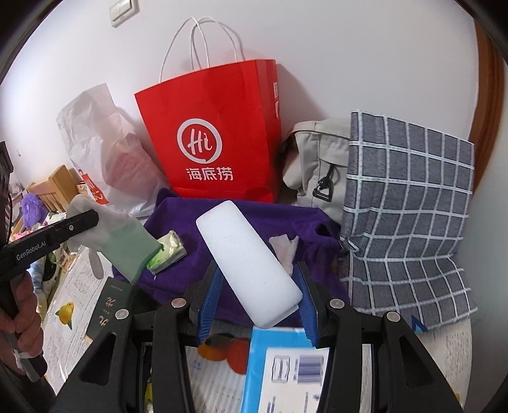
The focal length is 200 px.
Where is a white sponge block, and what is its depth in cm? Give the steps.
Pixel: (251, 264)
Endpoints: (225, 278), (269, 249)
Apparent span = √((269 − 225)² + (278 − 249)²) = 53 px
Actual span ≈ 2.8 cm
Depth = focal length × actual span ÷ apparent span = 200 × 2.8 ÷ 53 = 10.6 cm
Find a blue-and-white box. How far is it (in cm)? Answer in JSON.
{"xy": [286, 365], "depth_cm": 14.8}
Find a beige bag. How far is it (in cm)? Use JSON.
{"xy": [317, 159], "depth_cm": 29.0}
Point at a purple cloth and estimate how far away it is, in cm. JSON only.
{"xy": [197, 254], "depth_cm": 32.5}
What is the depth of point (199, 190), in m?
0.381
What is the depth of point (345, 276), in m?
0.239
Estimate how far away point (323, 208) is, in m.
0.315
